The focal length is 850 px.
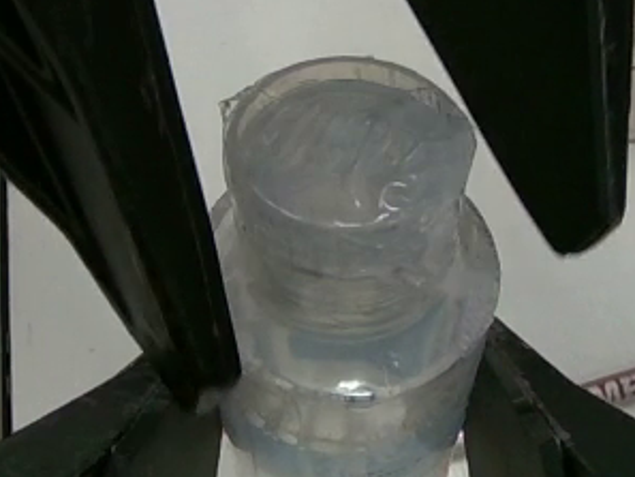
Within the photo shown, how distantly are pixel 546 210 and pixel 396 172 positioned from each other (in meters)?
0.04

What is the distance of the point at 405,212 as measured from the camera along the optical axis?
89 millimetres

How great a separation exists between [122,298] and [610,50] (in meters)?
0.07

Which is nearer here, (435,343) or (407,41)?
(435,343)

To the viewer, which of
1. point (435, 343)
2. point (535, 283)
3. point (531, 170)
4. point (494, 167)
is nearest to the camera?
point (435, 343)

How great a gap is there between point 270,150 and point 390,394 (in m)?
0.03

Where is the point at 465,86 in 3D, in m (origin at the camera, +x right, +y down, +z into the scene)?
(0.024, -0.024, 0.135)

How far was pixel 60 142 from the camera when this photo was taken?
3.75 inches

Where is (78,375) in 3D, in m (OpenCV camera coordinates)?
(-0.119, 0.068, 0.424)

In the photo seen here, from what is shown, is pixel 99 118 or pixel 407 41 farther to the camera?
pixel 407 41

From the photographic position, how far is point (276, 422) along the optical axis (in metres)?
0.11

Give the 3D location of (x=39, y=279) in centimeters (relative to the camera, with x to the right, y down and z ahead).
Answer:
(-14.9, 2.2, 45.7)

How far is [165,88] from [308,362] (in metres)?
0.04

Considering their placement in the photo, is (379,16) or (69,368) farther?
(379,16)

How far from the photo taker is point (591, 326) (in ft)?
1.34

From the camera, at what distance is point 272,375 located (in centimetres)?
10.1

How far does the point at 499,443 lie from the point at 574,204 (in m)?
0.04

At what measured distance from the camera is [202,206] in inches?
3.52

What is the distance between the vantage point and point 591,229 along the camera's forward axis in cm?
11.9

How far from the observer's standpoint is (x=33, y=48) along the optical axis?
0.09 m

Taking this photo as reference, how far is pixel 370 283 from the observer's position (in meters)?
0.10

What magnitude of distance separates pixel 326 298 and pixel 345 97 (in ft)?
0.08

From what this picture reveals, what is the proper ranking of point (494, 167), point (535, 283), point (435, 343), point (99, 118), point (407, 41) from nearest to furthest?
point (99, 118) → point (435, 343) → point (535, 283) → point (494, 167) → point (407, 41)
